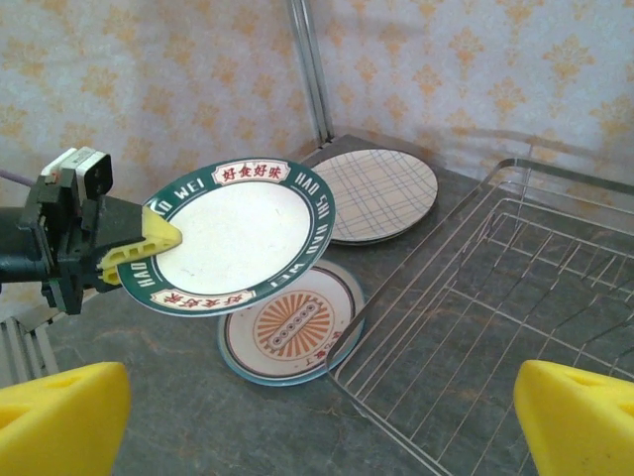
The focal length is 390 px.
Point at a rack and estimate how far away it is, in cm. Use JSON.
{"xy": [518, 280], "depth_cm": 51.7}
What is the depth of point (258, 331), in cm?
52.3
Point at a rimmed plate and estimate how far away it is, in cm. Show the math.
Pixel: (273, 342)
Endpoints: (232, 369), (362, 293)
Size in pixels = √((362 − 232)² + (369 − 293)²) = 151 px
Real size ≈ 19.3 cm
Distance = focal length × real size / size in pixels = 390 × 19.3 / 151 = 49.8 cm
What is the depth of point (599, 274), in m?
0.497
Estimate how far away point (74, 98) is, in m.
0.596
